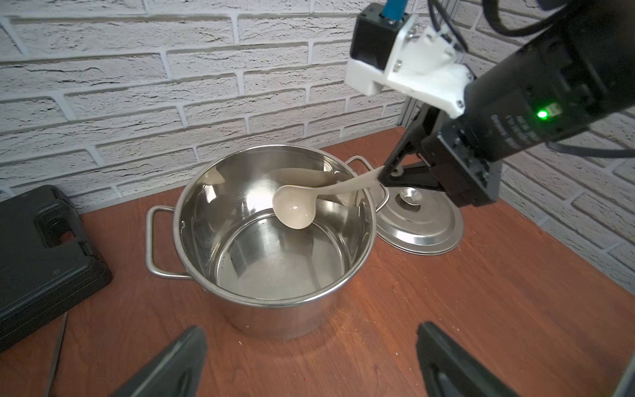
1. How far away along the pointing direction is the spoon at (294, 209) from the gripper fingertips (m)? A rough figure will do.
The spoon at (294, 209): 0.31 m.
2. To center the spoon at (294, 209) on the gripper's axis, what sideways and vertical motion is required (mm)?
Shift 36 mm to the left and 113 mm down.
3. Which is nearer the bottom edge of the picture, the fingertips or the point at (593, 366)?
The point at (593, 366) is closer to the bottom edge than the fingertips.
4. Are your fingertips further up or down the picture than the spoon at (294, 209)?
In the picture, the fingertips appear further down.
